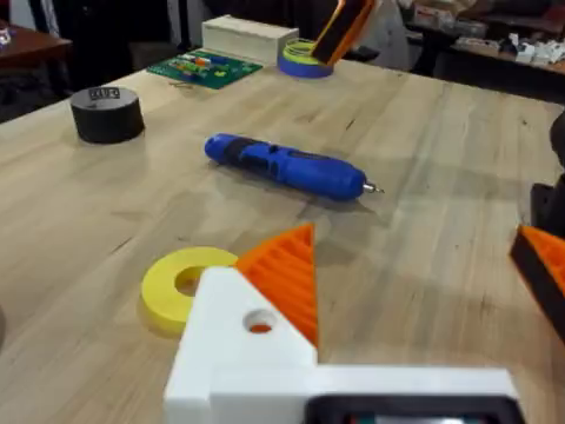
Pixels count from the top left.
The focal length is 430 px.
(1) Along the viewing direction, how far away is the black tape roll at (107, 113)? Round it.
Solution: 22 inches
(2) Find the depth of the yellow disc at (178, 269). Round it.
Solution: 15 inches
(3) Quick check: the blue screwdriver wider than 1 inch?
Solution: Yes
(4) Estimate the camera's range to the green board. Round it.
Solution: 33 inches
